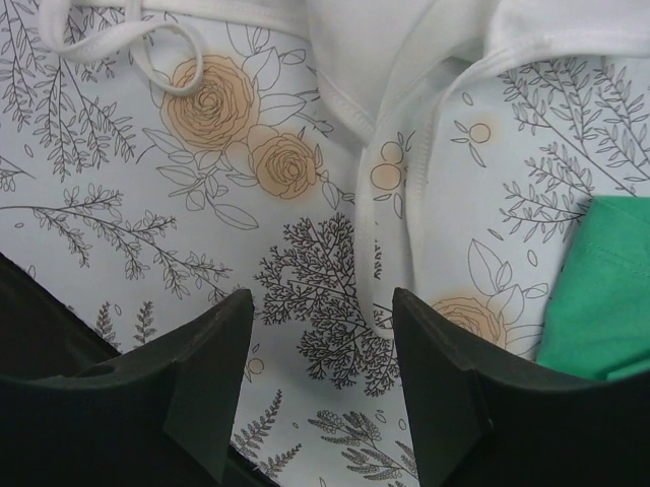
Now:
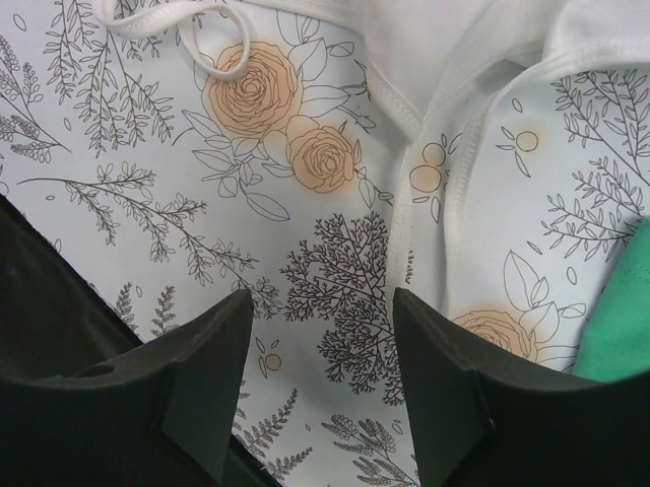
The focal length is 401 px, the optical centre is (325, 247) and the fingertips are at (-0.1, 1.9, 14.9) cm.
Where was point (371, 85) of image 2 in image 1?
[322, 93]
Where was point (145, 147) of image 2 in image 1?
[109, 168]
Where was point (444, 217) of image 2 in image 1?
[406, 212]
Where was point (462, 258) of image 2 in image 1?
[428, 251]
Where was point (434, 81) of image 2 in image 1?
[382, 85]
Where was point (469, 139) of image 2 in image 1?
[422, 136]
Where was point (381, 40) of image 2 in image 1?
[327, 48]
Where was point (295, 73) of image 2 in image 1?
[250, 84]
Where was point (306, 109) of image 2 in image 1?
[264, 118]
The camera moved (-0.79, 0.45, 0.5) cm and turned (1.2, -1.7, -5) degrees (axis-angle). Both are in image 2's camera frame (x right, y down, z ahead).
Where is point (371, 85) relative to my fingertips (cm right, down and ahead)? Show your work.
In image 1: (322, 93)
Lens distortion: small
Without the rotation = (322, 93) rotated by (-1.2, 1.7, 5) degrees = (347, 103)
Shift in x = 347 − 371 = -24 px
Pixels from centre = 347 − 325 = 22 px
Depth = (focal length × move right − pixels from centre × move ahead) ÷ shift = (401 × (-0.79) − 22 × 0.5) ÷ (-24) = (-316.79 − 11) ÷ (-24) = -327.79 ÷ (-24) = 13.7 cm
Right of the camera = (x − centre x) × depth ÷ focal length = (371 − 325) × 13.7 ÷ 401 = 1.6 cm
Down from the camera = (y − centre y) × depth ÷ focal length = (85 − 247) × 13.7 ÷ 401 = -5.5 cm
From the fingertips = (right, down, depth) − fingertips = (1.6, -5.5, 13.7) − (-0.1, 1.9, 14.9) = (1.7, -7.4, -1.2) cm
If I closed now, would that point be between the fingertips? no
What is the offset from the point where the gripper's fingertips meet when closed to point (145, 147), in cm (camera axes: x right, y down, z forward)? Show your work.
In image 1: (109, 168)
Lens distortion: small
Without the rotation = (109, 168) rotated by (-1.2, 1.7, 5) degrees = (132, 160)
Shift in x = 132 − 145 = -13 px
Pixels from centre = 132 − 325 = -193 px
Depth = (focal length × move right − pixels from centre × move ahead) ÷ shift = (401 × (-0.79) − (-193) × 0.5) ÷ (-13) = (-316.79 − (-96.5)) ÷ (-13) = -220.29 ÷ (-13) = 16.9 cm
Right of the camera = (x − centre x) × depth ÷ focal length = (145 − 325) × 16.9 ÷ 401 = -7.6 cm
Down from the camera = (y − centre y) × depth ÷ focal length = (147 − 247) × 16.9 ÷ 401 = -4.2 cm
From the fingertips = (right, down, depth) − fingertips = (-7.6, -4.2, 16.9) − (-0.1, 1.9, 14.9) = (-7.5, -6.1, 2.0) cm
If I closed now, would that point be between the fingertips? no
